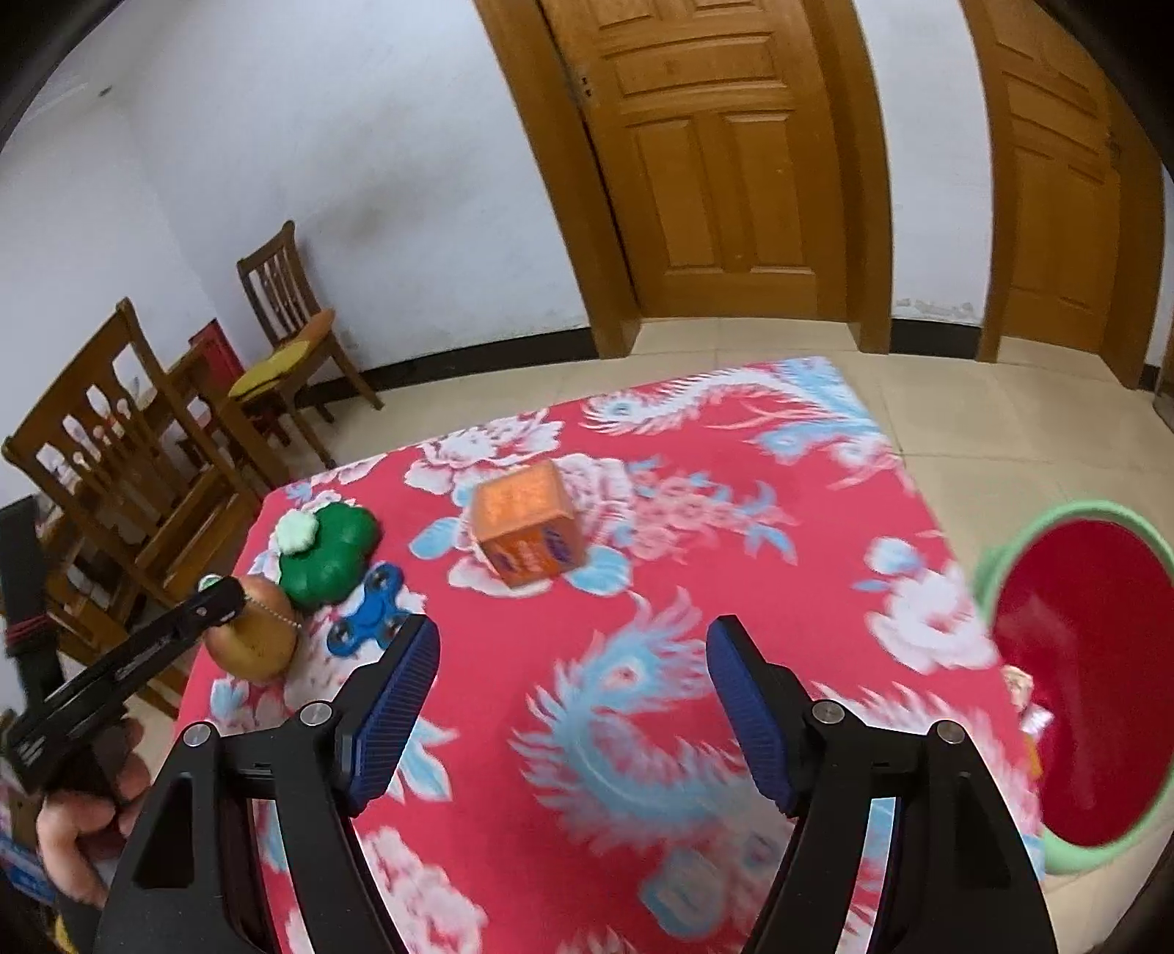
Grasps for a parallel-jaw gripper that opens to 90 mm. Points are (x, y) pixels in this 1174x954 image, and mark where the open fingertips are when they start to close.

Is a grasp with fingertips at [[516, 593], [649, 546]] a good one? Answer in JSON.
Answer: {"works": false, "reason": "slips"}

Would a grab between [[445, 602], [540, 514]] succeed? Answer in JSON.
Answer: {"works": false, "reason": "finger_hits_object"}

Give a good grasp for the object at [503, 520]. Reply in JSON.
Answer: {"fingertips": [[476, 557], [599, 511]]}

